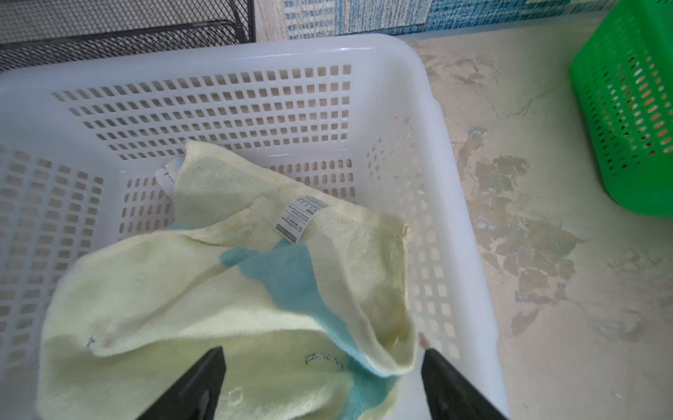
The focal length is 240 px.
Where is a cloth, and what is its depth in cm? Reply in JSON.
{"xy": [302, 309], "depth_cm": 13.0}
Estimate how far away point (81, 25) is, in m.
0.27
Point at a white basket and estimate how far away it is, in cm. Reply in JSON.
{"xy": [326, 108], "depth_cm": 22.3}
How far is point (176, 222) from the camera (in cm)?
20.6
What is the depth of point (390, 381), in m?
0.14
